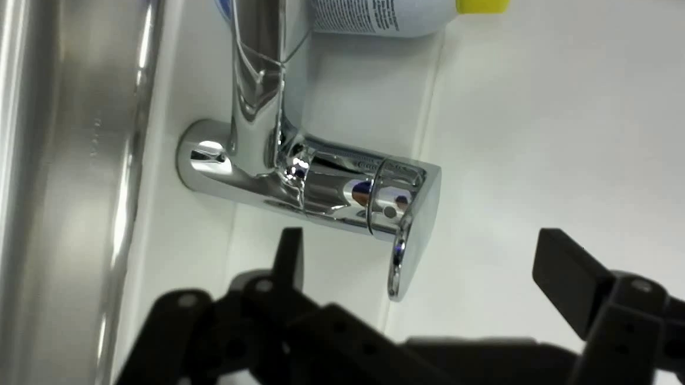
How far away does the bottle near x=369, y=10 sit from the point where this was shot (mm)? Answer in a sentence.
The depth is 281 millimetres.
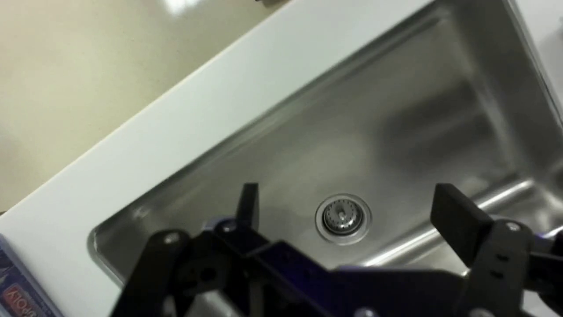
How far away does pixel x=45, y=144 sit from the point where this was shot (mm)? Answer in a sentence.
The depth is 1467 millimetres.
